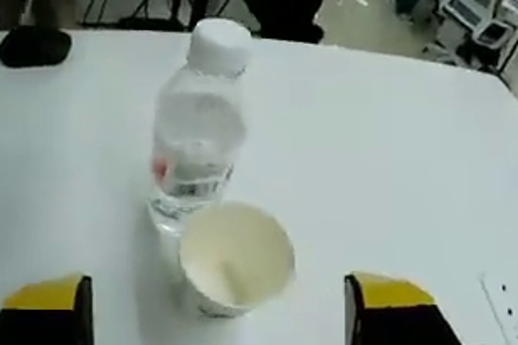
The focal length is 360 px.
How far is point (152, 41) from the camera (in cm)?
49.4
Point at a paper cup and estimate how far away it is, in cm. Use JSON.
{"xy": [237, 261], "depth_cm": 19.8}
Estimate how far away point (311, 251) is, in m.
0.30
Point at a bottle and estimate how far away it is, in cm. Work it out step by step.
Location: (200, 130)
Opposite edges: (156, 124), (244, 130)
Size in the image = √((244 − 156)² + (130 − 124)²) = 88 px
True size ≈ 5.5 cm
Distance = focal length × true size / size in the image = 360 × 5.5 / 88 = 22.5 cm
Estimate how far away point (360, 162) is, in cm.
40.2
